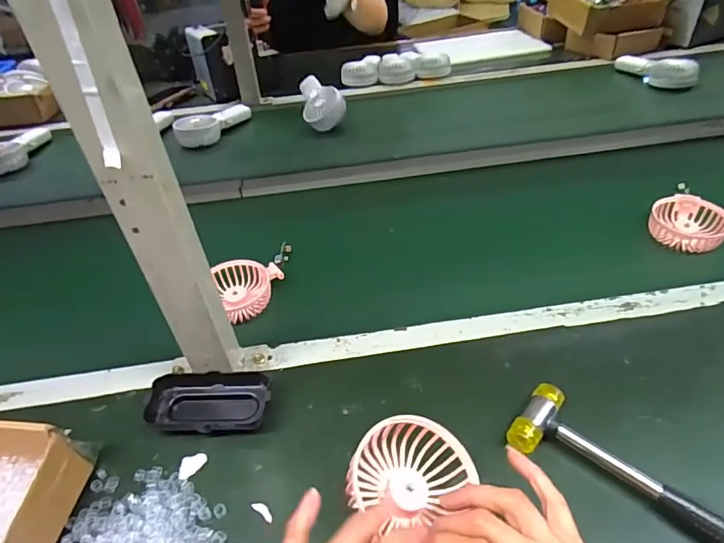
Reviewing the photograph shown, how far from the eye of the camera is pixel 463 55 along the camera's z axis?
4.082ft

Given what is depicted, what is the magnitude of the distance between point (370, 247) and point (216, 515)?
39.6 centimetres

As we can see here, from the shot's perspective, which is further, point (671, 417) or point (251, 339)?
point (251, 339)

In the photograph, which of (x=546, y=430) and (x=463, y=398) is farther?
(x=463, y=398)

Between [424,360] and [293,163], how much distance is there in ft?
2.403

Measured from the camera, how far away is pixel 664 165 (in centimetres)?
86.9

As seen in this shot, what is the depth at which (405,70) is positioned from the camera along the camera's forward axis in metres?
1.104

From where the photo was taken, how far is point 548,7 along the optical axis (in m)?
1.212

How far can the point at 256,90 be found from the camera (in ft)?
3.464

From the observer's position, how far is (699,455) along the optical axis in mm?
374

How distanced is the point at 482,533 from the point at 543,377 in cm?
19.8

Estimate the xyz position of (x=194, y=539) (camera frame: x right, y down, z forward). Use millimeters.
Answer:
(-126, 201, 351)

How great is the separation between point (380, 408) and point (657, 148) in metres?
0.767

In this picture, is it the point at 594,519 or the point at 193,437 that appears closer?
the point at 594,519

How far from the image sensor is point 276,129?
3.435 feet

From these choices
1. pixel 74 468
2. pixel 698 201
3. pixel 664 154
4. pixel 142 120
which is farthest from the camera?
pixel 664 154

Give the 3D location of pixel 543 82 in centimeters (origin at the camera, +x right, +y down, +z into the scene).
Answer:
(42.0, -43.8, 108.6)

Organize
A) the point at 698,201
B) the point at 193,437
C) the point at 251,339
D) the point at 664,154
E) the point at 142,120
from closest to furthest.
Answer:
the point at 142,120 < the point at 193,437 < the point at 251,339 < the point at 698,201 < the point at 664,154

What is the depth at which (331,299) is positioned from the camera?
62.6 cm

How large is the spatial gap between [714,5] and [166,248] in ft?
4.400

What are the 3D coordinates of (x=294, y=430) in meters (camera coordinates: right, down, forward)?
(-0.061, 0.144, 0.424)

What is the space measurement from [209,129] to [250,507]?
2.540 ft

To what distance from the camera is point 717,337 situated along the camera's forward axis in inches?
18.18
